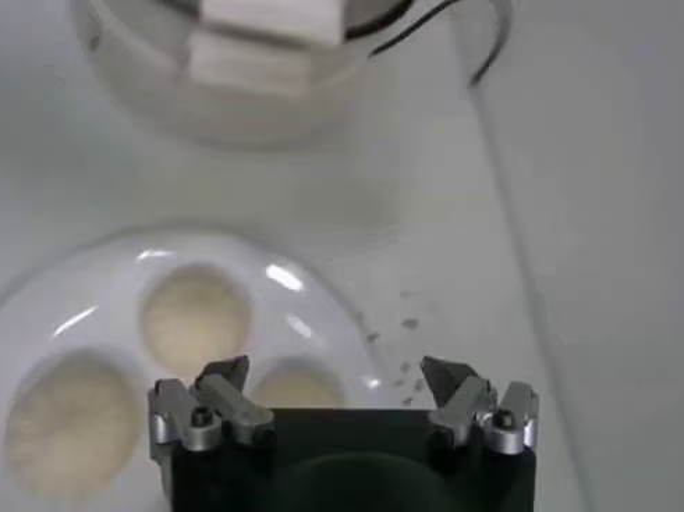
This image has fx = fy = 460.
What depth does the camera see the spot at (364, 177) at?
I'd estimate 42.2 cm.
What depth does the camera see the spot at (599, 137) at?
I'd estimate 45.1 cm.
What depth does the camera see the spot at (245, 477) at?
I'd estimate 13.0 cm.
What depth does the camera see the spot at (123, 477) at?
I'd estimate 29.8 cm.
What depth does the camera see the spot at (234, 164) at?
I'd estimate 38.9 cm.
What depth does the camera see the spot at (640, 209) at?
I'd estimate 40.9 cm.
